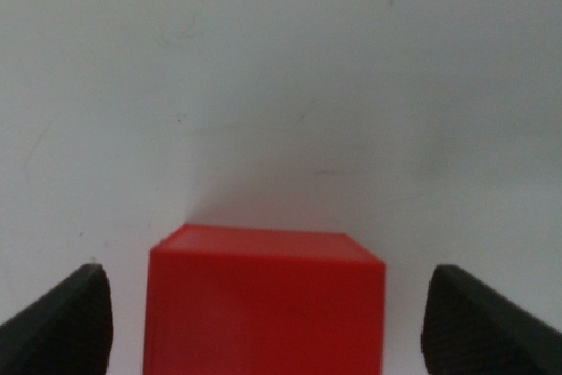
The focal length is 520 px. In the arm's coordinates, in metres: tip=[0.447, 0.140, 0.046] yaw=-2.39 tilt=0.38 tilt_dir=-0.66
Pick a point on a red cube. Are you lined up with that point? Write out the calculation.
Red cube: pixel (265, 296)
Where the gripper would land: (267, 306)
Gap right in the picture ≈ -0.001 m
Gap up in the picture ≈ 0.005 m
Picture right, in the arm's axes = (cos(yaw), sin(yaw)) = (cos(-2.39), sin(-2.39)) = (-0.731, -0.683)
Picture up, in the arm's axes = (-sin(yaw), cos(yaw)) = (0.683, -0.731)
Move = gap right × picture right + gap up × picture up = -0.001 × (-0.731, -0.683) + 0.005 × (0.683, -0.731) = (0.004, -0.003) m
New position = tip + move = (0.447, 0.140) + (0.004, -0.003) = (0.451, 0.137) m
Distance to move = √(0.004² + (-0.003)²) = 0.005 m
Lined up (within 0.02 m)? 0.005 < 0.02, so yes
